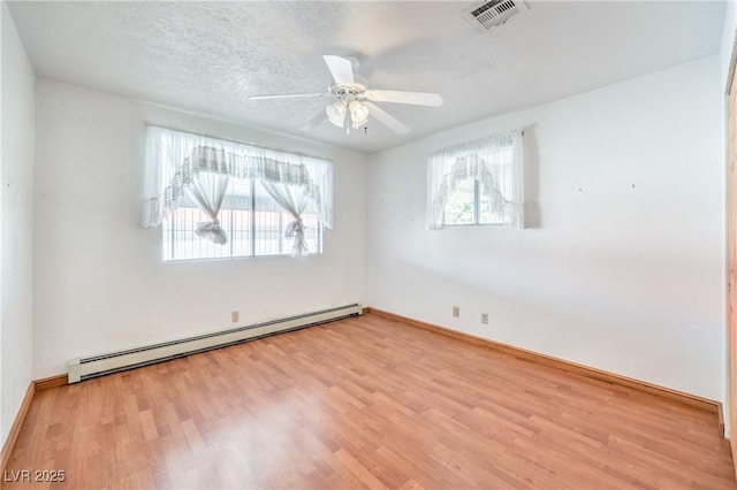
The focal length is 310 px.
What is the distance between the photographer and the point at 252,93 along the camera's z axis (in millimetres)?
2766

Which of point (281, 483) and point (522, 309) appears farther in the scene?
point (522, 309)

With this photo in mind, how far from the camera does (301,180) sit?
13.1 ft

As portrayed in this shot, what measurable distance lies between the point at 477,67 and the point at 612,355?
2.61 meters

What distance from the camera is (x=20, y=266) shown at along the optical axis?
2104mm

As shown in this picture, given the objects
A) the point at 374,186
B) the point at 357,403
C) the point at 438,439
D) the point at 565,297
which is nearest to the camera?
the point at 438,439

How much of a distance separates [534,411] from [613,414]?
52cm

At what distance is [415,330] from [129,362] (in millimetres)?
3062

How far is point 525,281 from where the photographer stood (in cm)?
315

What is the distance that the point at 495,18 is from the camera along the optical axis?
1.80 meters

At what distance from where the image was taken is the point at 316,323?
423cm

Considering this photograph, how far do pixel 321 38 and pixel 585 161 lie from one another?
8.02ft

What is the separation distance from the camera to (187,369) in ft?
9.36

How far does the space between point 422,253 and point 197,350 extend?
9.36 ft

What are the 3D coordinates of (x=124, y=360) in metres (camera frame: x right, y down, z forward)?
(-2.21, 1.05, 2.80)

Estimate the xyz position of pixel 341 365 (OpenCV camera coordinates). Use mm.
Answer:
(-258, 1148, 2949)

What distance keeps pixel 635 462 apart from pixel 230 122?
433 centimetres

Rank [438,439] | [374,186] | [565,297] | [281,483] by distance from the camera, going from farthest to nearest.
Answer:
[374,186] → [565,297] → [438,439] → [281,483]

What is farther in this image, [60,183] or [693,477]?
[60,183]

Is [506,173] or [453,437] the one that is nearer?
[453,437]

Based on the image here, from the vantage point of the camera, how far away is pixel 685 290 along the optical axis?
7.52ft

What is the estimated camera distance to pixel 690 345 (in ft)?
7.48

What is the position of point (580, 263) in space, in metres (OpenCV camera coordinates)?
(1.91, 0.17, 2.78)
